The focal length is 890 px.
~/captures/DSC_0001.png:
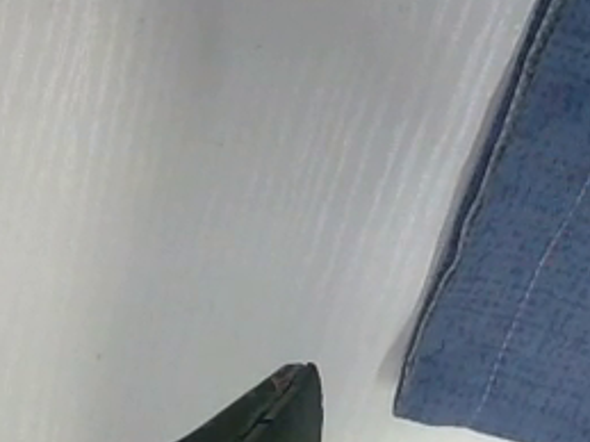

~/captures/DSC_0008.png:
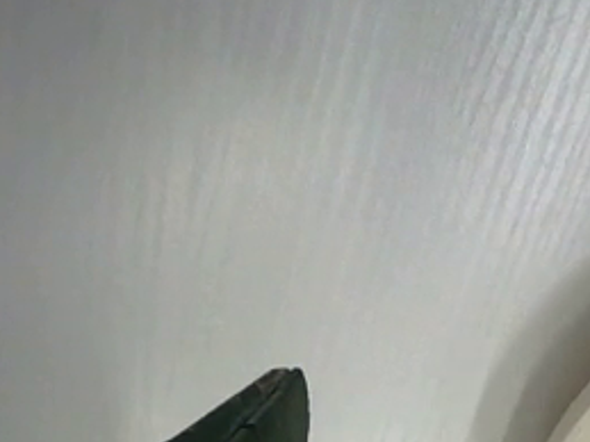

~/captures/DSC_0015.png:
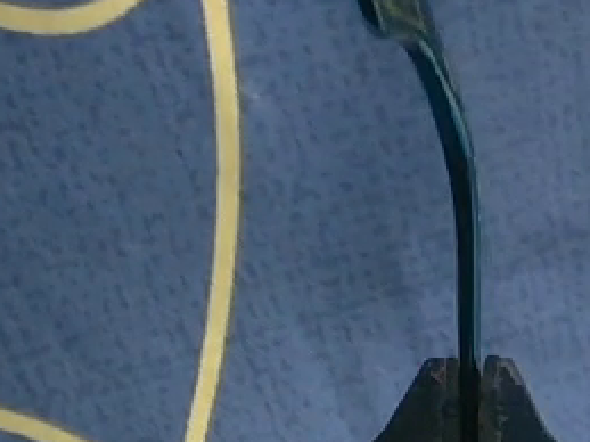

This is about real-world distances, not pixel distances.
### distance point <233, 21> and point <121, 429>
3.1 inches.

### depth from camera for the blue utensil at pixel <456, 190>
6.1 inches.

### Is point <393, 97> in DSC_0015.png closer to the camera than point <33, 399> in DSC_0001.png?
Yes.

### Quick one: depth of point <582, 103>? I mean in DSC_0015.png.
6.0 inches.

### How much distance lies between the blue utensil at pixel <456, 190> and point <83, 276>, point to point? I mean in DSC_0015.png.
2.6 inches.

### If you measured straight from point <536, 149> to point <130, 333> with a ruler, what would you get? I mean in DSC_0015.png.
3.1 inches.

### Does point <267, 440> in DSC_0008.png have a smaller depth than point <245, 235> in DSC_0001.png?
Yes.

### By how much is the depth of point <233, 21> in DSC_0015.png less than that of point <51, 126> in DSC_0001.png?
2.5 inches.

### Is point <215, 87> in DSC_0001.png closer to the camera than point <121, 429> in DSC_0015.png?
No.

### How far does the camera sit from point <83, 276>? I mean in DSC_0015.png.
6.3 inches.

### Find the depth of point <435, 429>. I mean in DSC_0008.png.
10.8 inches.

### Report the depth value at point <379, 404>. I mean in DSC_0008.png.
10.5 inches.

